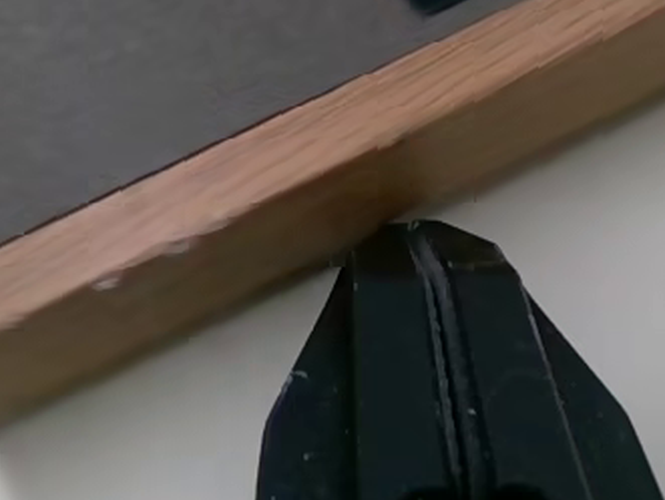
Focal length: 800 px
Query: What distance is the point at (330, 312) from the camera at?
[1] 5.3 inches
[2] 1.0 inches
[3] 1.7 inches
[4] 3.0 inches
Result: 4
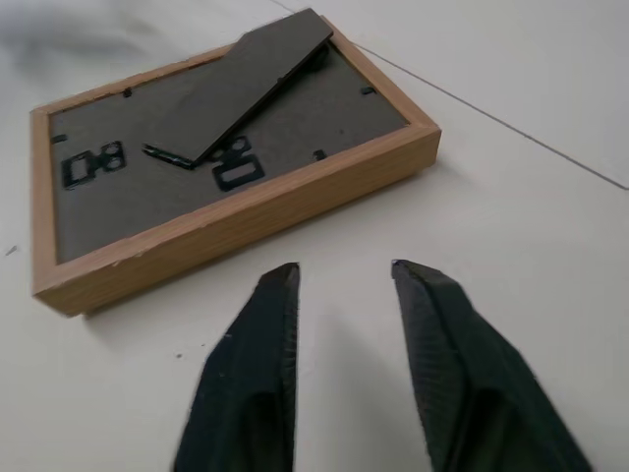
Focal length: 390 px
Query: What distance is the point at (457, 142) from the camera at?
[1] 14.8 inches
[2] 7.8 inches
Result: 2
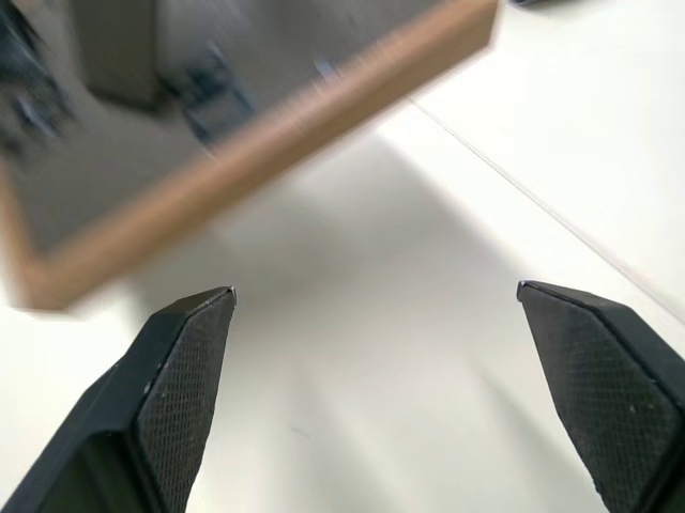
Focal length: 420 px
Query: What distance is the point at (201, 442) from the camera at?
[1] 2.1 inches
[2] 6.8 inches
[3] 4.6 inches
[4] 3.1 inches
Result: 4
